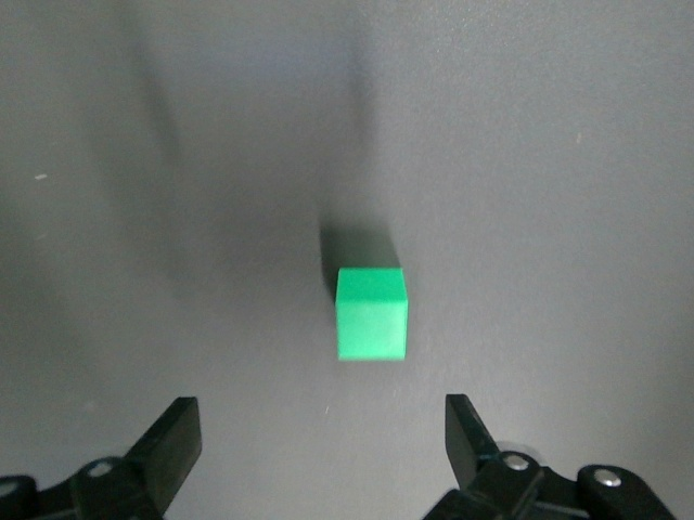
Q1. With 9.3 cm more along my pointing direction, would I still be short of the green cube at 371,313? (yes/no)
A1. no

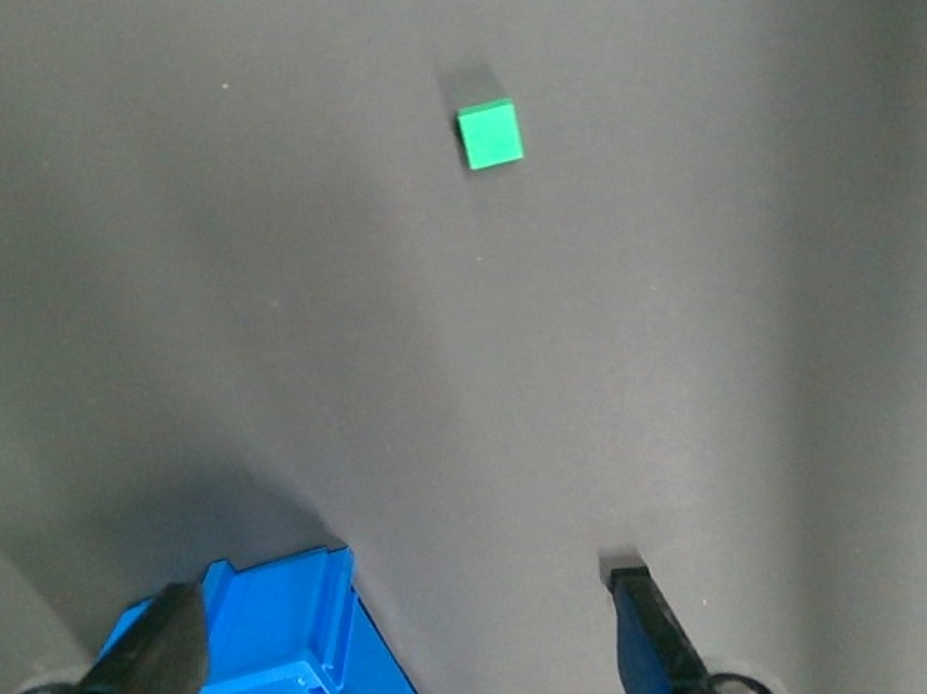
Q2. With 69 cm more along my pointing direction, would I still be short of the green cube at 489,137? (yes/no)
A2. no

